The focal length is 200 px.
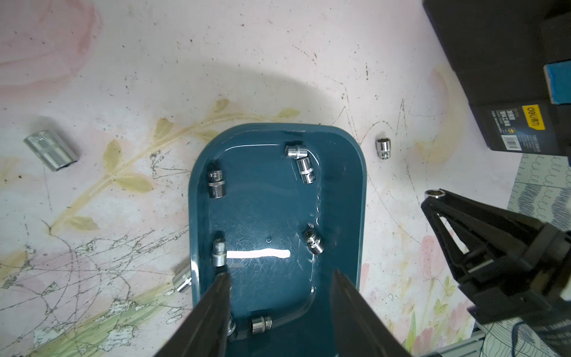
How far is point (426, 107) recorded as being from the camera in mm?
323

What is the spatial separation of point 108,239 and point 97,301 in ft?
0.19

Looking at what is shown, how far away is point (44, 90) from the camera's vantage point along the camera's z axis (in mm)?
151

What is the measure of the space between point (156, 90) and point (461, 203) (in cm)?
32.8

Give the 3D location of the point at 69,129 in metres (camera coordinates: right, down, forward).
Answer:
(-0.170, -0.033, 0.160)

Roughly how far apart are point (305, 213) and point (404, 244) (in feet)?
0.72

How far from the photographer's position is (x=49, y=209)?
162 mm

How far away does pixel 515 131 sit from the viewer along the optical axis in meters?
0.35

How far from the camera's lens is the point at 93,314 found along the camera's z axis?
0.18m

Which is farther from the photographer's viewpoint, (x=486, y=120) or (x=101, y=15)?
(x=486, y=120)

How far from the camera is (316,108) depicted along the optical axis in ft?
0.80

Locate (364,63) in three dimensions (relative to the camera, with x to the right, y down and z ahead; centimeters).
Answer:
(10.9, -13.5, 26.4)

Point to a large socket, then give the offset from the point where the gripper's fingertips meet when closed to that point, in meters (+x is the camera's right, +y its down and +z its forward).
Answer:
[51,150], offset (-0.171, -0.066, 0.053)

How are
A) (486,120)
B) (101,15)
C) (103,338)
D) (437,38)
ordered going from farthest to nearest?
(486,120) > (437,38) > (103,338) > (101,15)

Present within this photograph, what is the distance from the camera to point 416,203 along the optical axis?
1.148 feet

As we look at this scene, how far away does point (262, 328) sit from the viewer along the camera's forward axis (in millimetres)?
240

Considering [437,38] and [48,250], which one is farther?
[437,38]

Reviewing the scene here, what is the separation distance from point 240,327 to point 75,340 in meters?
0.15
